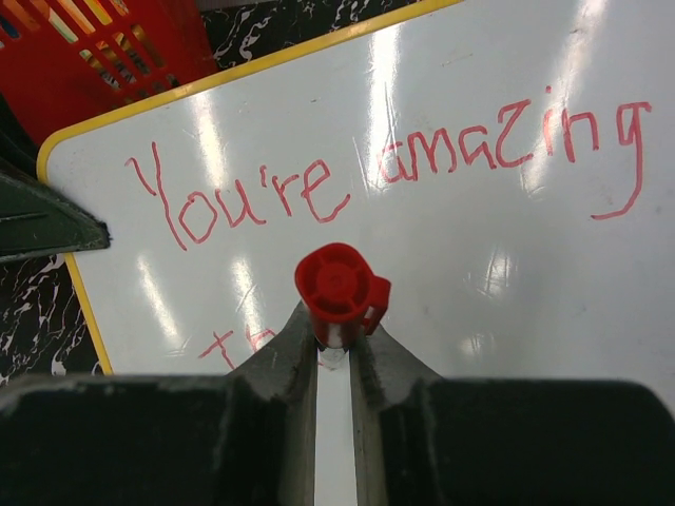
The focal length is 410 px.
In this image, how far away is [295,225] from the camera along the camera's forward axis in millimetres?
220

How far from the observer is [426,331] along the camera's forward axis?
0.708ft

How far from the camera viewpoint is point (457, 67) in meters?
0.193

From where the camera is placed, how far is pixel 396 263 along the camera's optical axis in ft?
0.699

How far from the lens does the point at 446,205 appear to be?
203mm

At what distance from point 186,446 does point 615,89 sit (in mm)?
220

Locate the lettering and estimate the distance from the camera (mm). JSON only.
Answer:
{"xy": [247, 205], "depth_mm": 223}

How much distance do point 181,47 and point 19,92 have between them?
0.134m

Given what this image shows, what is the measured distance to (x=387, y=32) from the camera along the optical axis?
0.642ft

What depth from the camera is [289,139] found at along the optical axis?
213 mm

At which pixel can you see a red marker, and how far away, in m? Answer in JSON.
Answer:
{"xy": [335, 287], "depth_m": 0.066}

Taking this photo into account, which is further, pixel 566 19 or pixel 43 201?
pixel 43 201

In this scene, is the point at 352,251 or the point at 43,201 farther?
the point at 43,201

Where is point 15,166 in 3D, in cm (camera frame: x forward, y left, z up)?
(24.7, 19.7, 5.5)

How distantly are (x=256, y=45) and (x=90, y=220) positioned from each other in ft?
1.289

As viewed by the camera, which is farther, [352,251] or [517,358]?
[517,358]

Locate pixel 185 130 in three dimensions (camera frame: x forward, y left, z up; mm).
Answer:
(223, 85, 69)

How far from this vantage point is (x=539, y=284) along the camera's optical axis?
20.1 cm

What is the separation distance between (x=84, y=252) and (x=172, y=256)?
59mm
